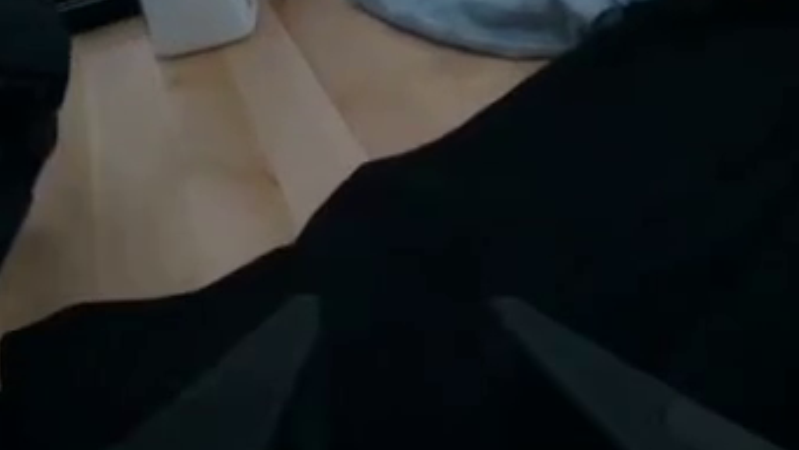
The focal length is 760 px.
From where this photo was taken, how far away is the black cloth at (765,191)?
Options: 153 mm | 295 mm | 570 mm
295 mm
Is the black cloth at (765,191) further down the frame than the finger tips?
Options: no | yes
no
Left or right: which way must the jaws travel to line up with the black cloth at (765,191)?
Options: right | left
right
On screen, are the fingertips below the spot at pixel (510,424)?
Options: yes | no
no
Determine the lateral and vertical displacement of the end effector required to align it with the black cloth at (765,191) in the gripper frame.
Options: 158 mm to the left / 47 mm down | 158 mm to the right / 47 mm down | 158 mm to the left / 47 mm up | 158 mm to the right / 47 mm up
158 mm to the right / 47 mm down
